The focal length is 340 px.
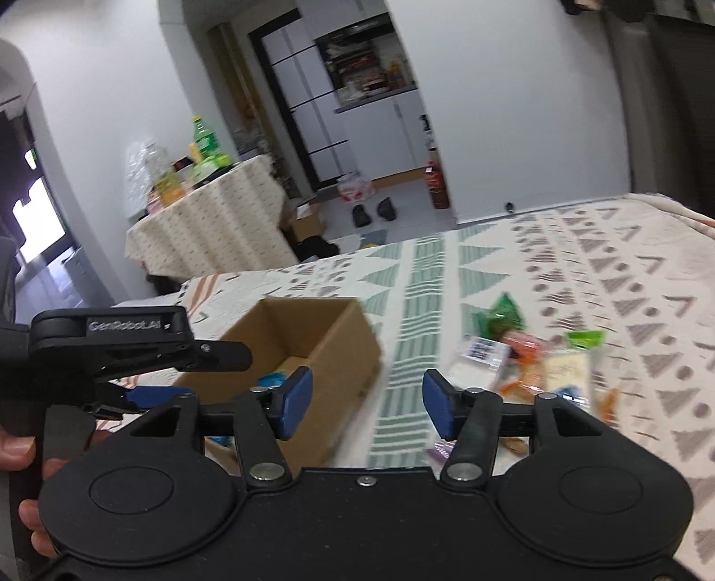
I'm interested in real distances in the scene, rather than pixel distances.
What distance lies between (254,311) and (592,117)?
154.1cm

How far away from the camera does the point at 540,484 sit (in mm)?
47

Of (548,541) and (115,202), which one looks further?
(115,202)

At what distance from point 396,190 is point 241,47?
7.644 ft

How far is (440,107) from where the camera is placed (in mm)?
1263

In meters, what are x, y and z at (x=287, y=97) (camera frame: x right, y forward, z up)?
(-0.727, 2.961, 1.958)

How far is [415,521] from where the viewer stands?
0.044 meters

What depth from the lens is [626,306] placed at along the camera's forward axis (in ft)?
0.952

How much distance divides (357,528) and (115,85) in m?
2.270

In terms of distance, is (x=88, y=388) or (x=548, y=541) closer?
(x=548, y=541)

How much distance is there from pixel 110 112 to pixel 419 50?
173.0 centimetres

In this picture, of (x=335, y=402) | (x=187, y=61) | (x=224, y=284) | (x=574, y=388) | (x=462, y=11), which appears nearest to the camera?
(x=574, y=388)

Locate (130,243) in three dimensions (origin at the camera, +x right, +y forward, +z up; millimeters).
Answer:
(-794, 971, 163)

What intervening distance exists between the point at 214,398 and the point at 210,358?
22.2cm

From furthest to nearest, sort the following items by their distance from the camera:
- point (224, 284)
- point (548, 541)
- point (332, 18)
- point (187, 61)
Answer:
point (332, 18) → point (187, 61) → point (224, 284) → point (548, 541)

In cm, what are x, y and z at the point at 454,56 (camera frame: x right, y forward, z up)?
(39.4, 110.8, 97.8)

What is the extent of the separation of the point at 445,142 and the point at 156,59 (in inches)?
65.72

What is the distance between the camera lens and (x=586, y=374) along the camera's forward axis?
211 mm

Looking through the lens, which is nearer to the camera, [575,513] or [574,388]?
[575,513]

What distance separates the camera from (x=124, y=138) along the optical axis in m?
1.484

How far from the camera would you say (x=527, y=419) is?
0.261 feet

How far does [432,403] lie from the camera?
0.352 ft

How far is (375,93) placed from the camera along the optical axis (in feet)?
8.044
